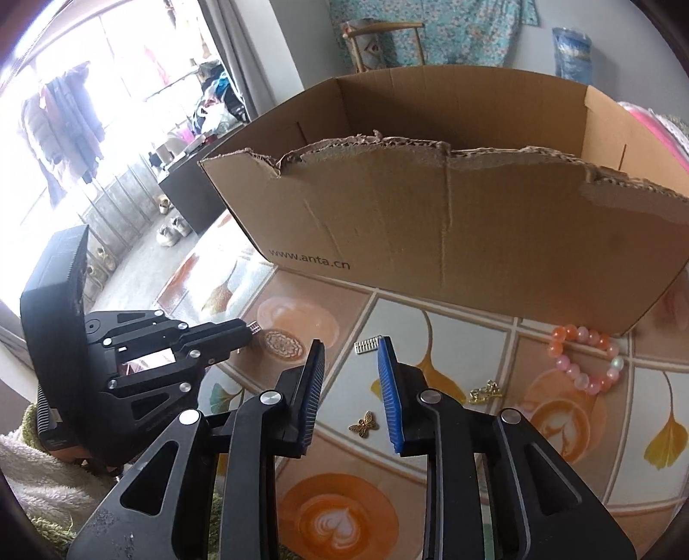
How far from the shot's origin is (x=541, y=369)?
126 mm

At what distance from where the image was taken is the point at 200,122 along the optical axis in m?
1.125

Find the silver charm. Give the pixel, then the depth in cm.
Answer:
[366, 347], 16.8 cm

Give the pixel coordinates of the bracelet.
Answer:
(586, 358)

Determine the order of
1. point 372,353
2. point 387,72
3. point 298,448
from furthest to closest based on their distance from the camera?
point 387,72
point 372,353
point 298,448

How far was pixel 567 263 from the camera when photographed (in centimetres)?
10.0

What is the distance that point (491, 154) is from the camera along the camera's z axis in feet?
0.261

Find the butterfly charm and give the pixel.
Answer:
(364,424)

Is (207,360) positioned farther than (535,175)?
Yes

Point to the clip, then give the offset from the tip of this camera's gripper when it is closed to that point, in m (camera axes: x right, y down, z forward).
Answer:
(249, 331), offset (-0.078, -0.001, 0.058)

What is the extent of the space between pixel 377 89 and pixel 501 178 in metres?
0.249

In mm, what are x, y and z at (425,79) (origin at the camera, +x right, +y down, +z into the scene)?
(80, -222, 218)

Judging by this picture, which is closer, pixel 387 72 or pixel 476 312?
pixel 476 312

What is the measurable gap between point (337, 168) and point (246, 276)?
0.519ft

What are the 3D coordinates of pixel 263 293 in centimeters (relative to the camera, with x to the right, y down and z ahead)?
(-7.7, 0.8, 22.0)

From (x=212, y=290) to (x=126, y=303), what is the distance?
1550 mm

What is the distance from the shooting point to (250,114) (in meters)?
1.317

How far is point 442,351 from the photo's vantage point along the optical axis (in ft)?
0.502

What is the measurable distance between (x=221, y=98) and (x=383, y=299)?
72.59 inches

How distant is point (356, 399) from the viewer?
14.9 cm

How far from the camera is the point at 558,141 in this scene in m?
0.194
